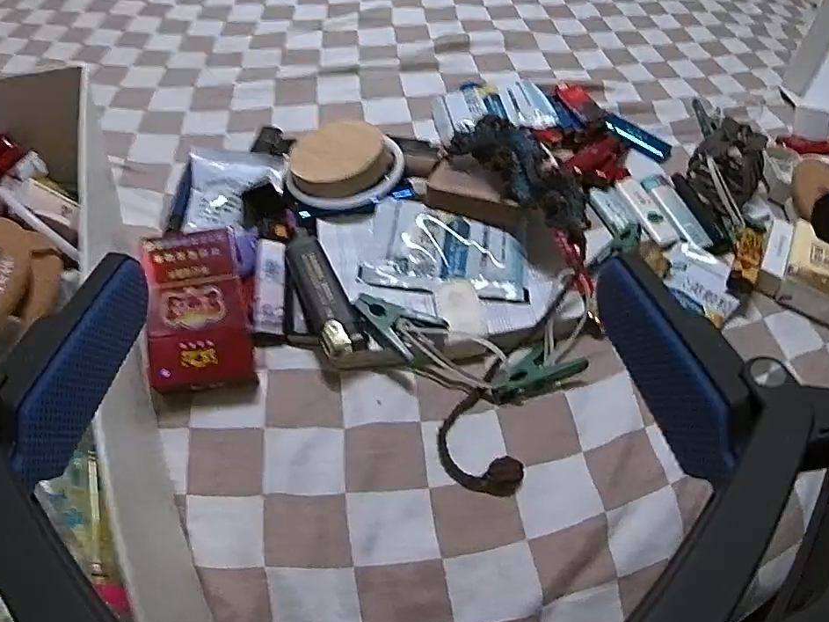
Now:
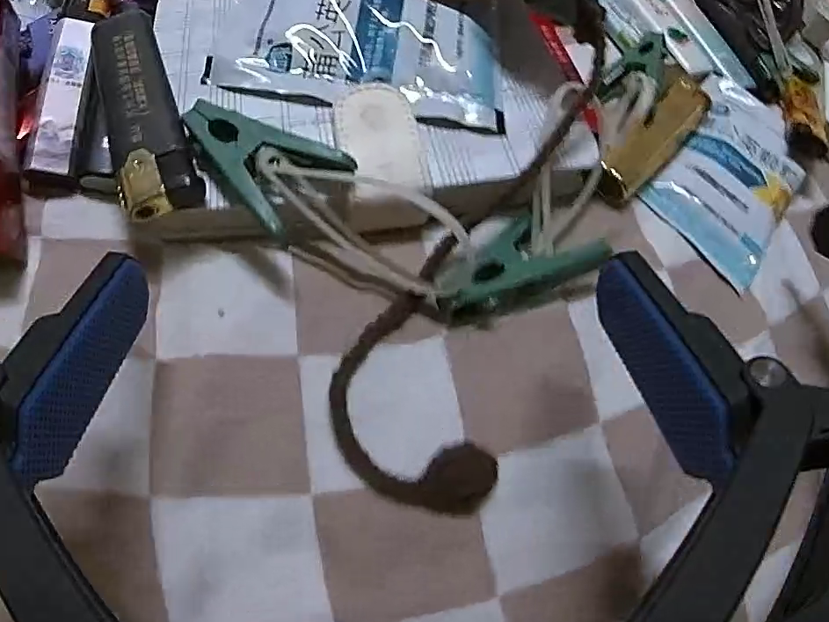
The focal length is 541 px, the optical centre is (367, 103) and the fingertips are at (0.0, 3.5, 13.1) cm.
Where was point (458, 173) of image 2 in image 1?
[502, 326]
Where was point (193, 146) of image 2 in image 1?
[360, 318]
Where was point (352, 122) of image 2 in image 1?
[444, 302]
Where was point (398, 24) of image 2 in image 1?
[467, 241]
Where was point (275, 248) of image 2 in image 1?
[405, 369]
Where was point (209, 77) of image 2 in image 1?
[361, 278]
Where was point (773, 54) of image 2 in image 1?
[730, 217]
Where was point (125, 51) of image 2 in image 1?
[312, 265]
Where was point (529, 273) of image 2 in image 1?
[541, 375]
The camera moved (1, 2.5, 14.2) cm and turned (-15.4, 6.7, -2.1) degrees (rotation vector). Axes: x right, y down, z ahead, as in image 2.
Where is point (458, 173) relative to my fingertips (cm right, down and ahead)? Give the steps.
Same point in image 1: (502, 326)
Lens distortion: too large to triangulate
Depth ≈ 15.7 cm
Right of the camera = (x - centre x) * depth / focal length = (458 - 367) * 15.7 / 541 = 2.6 cm
Down from the camera = (y - centre y) * depth / focal length = (173 - 103) * 15.7 / 541 = 2.0 cm
Offset = (right, down, depth) - fingertips = (2.6, 2.0, 15.7) - (0.0, 3.5, 13.1) = (2.6, -1.5, 2.6) cm
Between the fingers? no
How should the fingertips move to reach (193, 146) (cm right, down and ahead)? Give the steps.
Same point in image 1: (360, 318)
Lens distortion: small
Without the rotation = (360, 318) rotated by (15.4, -6.7, 2.1) degrees = (294, 162)
Disparity in x = 294 - 193 = 101 px
Pixels from centre = 294 - 367 = -73 px
Depth = (focal length * move right - pixels from centre * move ahead) / disparity = (541 * 1 - (-73) * 14.2) / 101 = (541 - (-1036.6)) / 101 = 1577.6 / 101 = 15.6 cm
Right of the camera ≈ -5.2 cm
Down from the camera ≈ 1.3 cm
Offset = (right, down, depth) - fingertips = (-5.2, 1.3, 15.6) - (0.0, 3.5, 13.1) = (-5.2, -2.2, 2.5) cm
Between the fingers? no
